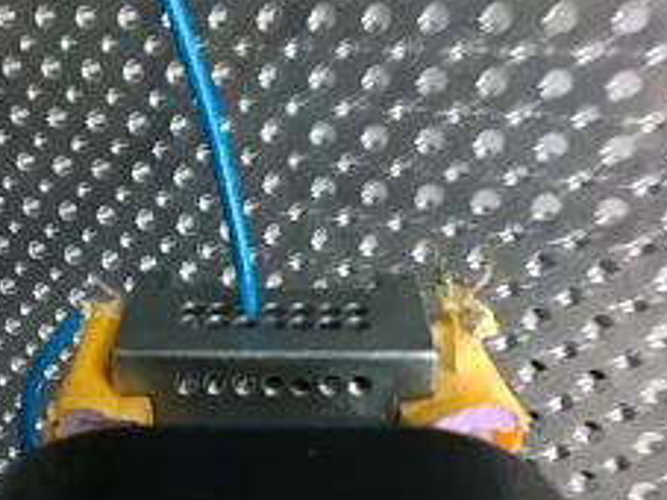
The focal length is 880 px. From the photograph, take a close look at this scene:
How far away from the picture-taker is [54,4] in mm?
372

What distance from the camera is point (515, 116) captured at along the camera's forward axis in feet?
1.031

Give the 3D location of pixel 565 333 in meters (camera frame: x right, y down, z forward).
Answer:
(0.084, 0.031, 0.327)

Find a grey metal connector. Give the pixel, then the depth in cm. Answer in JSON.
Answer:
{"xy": [268, 363], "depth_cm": 11.9}

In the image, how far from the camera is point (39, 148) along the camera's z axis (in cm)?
39.4

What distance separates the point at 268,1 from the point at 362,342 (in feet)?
0.791

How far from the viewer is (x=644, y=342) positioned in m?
0.318

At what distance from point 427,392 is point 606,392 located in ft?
0.741

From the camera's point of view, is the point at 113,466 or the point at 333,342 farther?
the point at 333,342

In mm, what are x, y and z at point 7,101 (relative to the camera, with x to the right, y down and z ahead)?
(-147, -67, 394)

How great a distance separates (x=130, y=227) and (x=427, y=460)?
0.316 metres

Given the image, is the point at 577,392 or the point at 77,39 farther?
the point at 77,39

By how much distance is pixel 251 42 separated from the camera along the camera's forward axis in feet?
1.127

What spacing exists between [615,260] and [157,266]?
0.191 meters

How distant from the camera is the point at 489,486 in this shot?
0.085m

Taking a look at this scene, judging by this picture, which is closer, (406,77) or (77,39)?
(406,77)

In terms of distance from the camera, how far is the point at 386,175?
0.337 meters

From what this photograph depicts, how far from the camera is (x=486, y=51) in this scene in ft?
1.025

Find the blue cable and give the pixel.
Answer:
(201, 98)
